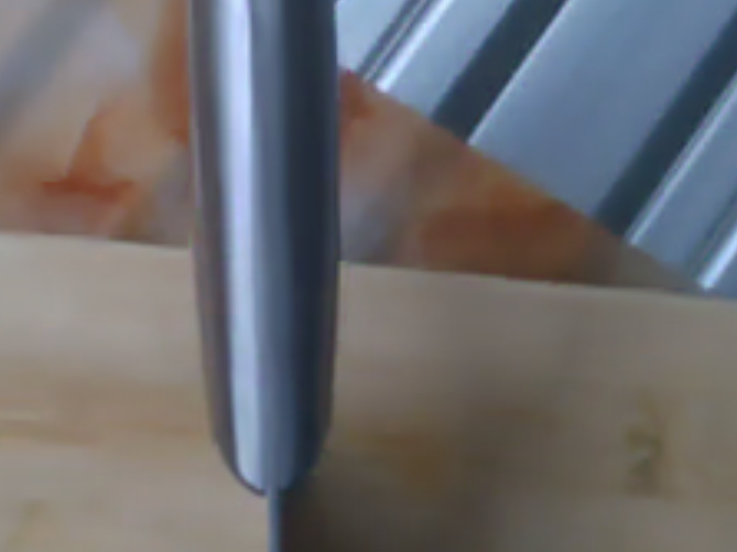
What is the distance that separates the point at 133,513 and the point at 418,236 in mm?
82

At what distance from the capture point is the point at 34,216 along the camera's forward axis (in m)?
0.30

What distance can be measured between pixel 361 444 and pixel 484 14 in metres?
0.10

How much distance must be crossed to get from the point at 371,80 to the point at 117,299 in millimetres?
73

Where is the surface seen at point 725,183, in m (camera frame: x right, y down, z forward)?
(0.075, -0.020, 0.319)

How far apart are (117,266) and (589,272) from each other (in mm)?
98

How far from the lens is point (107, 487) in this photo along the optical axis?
0.28 metres

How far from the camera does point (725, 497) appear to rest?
0.29m

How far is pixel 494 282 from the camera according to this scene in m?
0.29

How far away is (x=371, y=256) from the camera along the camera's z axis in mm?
309

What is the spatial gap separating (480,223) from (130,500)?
3.62 inches

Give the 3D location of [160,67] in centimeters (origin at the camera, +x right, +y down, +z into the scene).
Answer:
(-4.3, -4.3, 30.8)

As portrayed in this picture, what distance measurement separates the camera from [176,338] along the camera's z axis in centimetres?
28.4

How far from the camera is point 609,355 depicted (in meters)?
0.29

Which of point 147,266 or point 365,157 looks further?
point 365,157

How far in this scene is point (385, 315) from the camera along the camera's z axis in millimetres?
289

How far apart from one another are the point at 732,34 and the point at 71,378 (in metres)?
0.16

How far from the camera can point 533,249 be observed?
31.2 centimetres

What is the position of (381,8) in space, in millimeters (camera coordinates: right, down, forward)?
(3, -57, 316)

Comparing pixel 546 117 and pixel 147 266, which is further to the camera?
pixel 546 117
